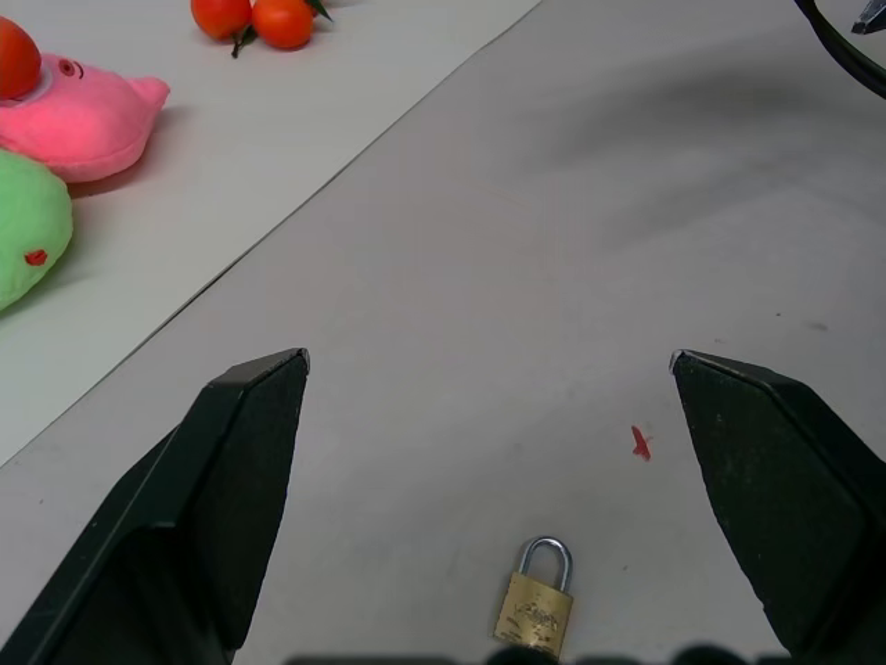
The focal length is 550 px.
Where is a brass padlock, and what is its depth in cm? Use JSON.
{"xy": [533, 617], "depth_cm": 17.8}
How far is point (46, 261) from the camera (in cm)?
23.5
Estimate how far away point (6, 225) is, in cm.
21.9
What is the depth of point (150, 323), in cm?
23.3
